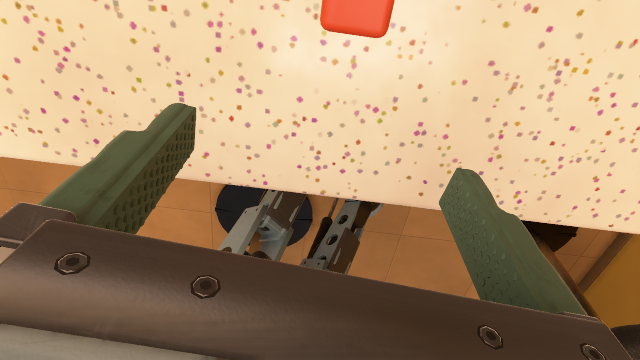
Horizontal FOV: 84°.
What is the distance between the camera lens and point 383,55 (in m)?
0.346

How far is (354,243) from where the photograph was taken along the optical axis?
90.3 centimetres

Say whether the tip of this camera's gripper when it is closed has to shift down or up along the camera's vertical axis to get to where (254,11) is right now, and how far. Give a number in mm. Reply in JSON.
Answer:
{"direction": "up", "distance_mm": 146}

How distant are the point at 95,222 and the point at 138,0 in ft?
1.052

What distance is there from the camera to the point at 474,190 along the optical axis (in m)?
0.138

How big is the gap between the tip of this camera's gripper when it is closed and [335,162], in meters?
0.264

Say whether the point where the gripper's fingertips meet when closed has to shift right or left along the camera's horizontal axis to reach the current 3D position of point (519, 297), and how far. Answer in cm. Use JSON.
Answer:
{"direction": "right", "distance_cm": 5.4}

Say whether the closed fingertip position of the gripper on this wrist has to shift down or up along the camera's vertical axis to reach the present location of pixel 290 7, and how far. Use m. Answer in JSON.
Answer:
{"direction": "up", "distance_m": 0.148}

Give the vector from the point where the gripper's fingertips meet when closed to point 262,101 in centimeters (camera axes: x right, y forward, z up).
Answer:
(-6.4, 22.3, 7.4)

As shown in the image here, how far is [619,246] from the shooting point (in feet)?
5.375

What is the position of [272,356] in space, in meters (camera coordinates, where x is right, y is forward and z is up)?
(-0.007, 0.051, -0.025)

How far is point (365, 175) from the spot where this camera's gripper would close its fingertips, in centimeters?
27.7

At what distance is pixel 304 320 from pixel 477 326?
1.27 inches

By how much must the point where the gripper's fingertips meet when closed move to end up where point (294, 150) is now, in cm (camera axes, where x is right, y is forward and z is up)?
(-3.2, 25.5, 2.4)

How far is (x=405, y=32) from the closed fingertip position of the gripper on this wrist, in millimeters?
236

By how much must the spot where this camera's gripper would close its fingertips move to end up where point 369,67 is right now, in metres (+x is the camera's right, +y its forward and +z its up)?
(0.047, 0.200, 0.102)

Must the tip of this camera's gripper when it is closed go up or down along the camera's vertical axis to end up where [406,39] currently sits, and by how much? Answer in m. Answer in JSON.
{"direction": "up", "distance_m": 0.124}

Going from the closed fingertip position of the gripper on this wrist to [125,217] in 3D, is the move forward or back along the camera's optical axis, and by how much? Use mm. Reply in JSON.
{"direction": "back", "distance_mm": 58}

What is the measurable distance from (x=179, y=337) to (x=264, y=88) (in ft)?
1.118

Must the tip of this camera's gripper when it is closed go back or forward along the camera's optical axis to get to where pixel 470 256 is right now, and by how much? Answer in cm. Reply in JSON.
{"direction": "back", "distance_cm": 2.4}
